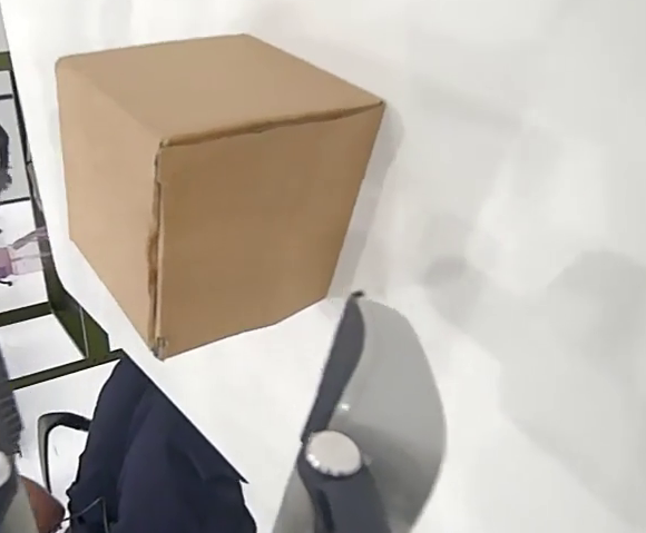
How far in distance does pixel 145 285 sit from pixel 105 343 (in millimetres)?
952

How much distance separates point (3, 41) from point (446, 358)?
173.7 centimetres

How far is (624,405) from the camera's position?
148mm

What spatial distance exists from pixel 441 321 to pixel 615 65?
0.084 metres

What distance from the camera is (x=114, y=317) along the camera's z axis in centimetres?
46.6

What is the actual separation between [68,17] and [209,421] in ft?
1.011

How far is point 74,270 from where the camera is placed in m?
0.535

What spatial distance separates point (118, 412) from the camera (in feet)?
2.490

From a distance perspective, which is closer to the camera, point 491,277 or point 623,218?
point 623,218

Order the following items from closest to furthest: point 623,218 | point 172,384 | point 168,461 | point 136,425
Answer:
point 623,218, point 172,384, point 168,461, point 136,425

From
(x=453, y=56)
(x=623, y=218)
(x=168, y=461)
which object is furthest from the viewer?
(x=168, y=461)

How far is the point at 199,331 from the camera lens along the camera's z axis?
0.610 feet

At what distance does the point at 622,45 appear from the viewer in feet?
0.435

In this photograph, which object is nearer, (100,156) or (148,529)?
(100,156)

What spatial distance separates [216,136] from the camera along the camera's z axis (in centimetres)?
14.7

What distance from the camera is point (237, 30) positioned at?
229 millimetres

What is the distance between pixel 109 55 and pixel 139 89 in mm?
38

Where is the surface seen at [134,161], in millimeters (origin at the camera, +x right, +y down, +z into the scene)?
(-55, -31, 149)

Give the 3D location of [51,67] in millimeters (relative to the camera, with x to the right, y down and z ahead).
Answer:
(-227, -173, 422)

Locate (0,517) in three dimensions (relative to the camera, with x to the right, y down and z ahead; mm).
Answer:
(-47, 37, 66)

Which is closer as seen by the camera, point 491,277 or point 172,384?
point 491,277

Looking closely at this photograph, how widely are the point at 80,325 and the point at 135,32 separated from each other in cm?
88.5

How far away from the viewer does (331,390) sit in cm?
9.4
